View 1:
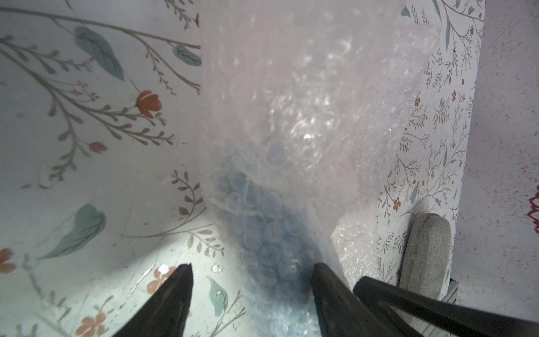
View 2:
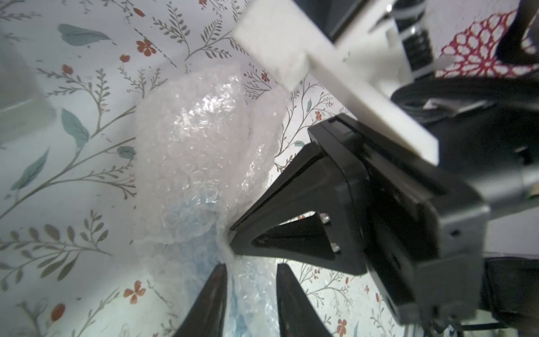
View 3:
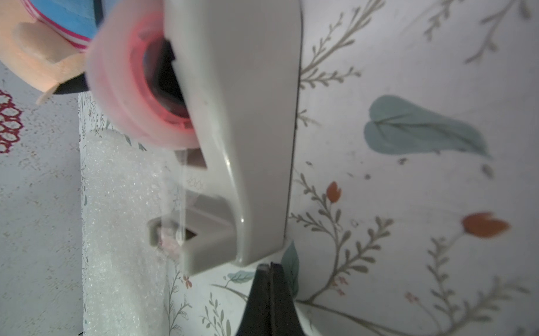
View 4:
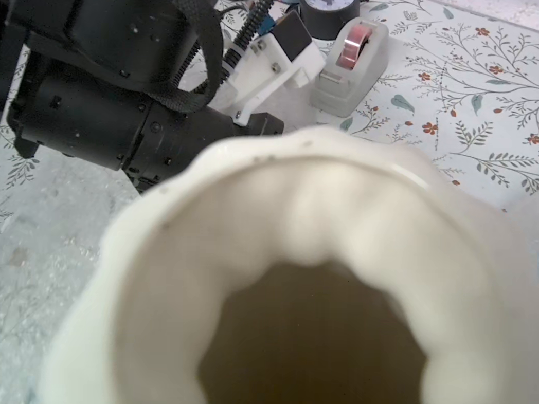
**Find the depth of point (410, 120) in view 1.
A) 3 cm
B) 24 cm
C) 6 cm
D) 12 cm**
B) 24 cm

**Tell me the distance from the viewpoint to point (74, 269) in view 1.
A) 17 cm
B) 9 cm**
B) 9 cm

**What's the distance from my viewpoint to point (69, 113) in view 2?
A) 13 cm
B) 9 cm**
A) 13 cm

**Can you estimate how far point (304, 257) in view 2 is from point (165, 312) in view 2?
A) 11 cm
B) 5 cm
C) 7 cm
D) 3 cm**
A) 11 cm

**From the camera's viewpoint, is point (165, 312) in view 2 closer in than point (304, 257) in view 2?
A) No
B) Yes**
A) No

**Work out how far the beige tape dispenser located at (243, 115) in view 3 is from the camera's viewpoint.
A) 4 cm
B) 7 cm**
B) 7 cm

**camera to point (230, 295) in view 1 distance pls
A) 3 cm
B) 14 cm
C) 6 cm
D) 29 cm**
B) 14 cm

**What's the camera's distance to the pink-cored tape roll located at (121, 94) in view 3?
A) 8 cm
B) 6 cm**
B) 6 cm

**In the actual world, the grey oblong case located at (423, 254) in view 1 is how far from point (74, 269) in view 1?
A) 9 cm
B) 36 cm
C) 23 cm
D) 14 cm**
B) 36 cm

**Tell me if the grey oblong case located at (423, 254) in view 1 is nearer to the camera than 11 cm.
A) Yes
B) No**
B) No

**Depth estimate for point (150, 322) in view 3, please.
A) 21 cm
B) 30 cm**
A) 21 cm

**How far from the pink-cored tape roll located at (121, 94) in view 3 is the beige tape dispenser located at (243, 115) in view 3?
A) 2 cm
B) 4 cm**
B) 4 cm

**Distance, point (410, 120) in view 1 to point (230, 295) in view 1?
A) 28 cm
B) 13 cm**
A) 28 cm

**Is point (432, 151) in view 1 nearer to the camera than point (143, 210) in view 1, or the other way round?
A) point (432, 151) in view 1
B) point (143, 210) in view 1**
B) point (143, 210) in view 1

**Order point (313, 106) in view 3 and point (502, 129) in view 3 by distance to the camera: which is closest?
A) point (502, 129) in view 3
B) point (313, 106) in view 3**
A) point (502, 129) in view 3

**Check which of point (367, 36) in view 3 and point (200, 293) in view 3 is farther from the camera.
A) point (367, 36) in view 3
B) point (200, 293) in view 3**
B) point (200, 293) in view 3

